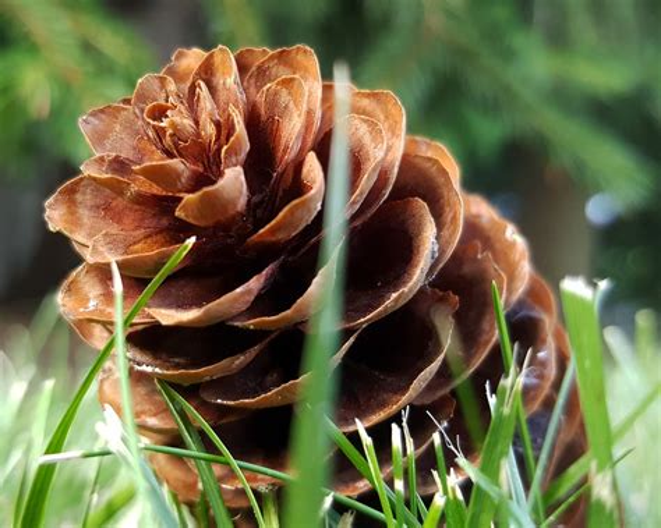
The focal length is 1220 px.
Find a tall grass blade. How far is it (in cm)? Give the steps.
Location: (127, 382)
Endpoints: (113, 262), (141, 496)
Size in the image = √((141 − 113)² + (496 − 262)²) = 236 px
True size ≈ 2.2 cm
Depth = focal length × true size / size in the image = 1220 × 2.2 / 236 = 11.4 cm
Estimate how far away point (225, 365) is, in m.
0.132
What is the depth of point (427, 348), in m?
0.140
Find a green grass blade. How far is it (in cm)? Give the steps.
Location: (519, 401)
Endpoints: (494, 282), (541, 516)
Size in the image = √((541 − 494)² + (516 − 282)²) = 239 px
True size ≈ 2.6 cm
Depth = focal length × true size / size in the image = 1220 × 2.6 / 239 = 13.3 cm
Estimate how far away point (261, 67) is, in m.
0.149
